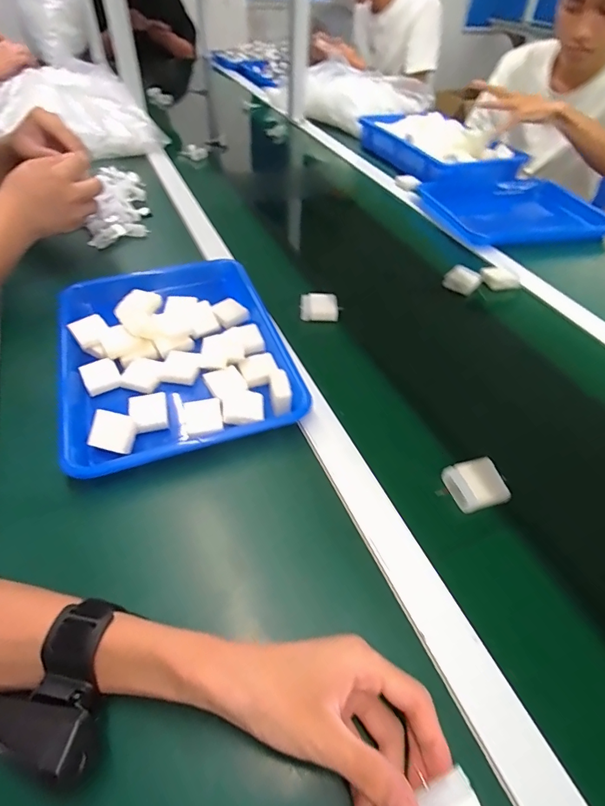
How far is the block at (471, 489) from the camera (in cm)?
41.5
